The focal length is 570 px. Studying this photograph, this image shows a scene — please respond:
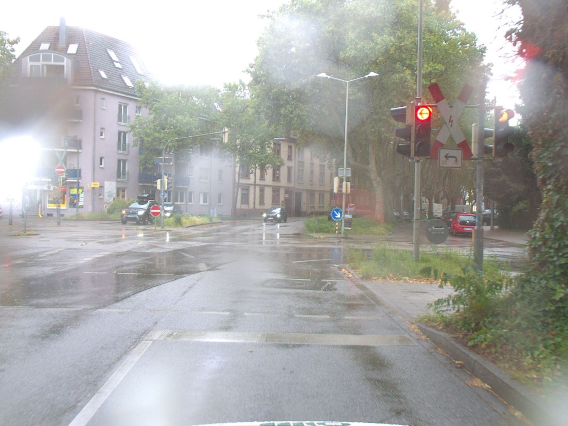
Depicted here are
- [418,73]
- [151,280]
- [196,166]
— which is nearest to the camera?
[418,73]

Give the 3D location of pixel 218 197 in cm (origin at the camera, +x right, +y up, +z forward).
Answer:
(-832, 182, 7296)

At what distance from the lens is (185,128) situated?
53.1m

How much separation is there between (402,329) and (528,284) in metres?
1.63

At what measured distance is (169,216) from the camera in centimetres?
3736

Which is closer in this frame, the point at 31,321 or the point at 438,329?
the point at 438,329

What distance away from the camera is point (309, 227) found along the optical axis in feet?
117

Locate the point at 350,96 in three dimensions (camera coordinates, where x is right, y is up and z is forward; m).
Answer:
(4.02, 6.76, 34.85)

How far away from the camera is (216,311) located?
805 cm

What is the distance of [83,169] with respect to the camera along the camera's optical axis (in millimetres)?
55147

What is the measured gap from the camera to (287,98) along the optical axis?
3653 cm

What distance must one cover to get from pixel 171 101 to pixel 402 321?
49113 mm

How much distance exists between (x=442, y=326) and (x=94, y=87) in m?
53.5

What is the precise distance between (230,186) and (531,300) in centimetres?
6995

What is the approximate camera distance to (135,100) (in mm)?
59817

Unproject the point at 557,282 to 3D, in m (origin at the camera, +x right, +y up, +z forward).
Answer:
(2.71, -0.66, 5.72)

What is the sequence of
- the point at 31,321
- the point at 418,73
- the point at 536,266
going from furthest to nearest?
the point at 418,73 → the point at 31,321 → the point at 536,266

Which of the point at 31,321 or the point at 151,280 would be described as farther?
the point at 151,280

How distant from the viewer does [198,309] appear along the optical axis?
26.8ft

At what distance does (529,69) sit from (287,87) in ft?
103

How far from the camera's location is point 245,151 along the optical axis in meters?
70.4

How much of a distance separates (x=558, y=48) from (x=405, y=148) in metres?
4.32

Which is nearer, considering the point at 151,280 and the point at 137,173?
the point at 151,280
